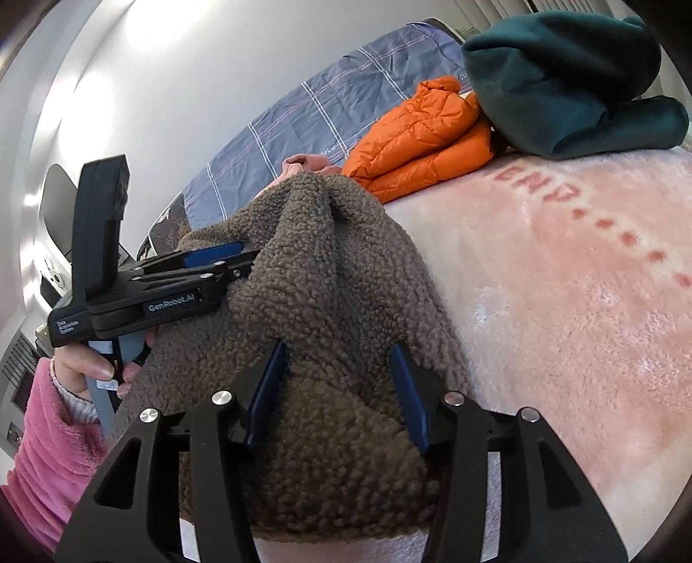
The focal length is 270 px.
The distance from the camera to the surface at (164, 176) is 120 centimeters.
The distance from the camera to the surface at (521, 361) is 11 centimeters.
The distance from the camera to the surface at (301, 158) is 43 centimeters.
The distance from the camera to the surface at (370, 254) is 15 centimeters.
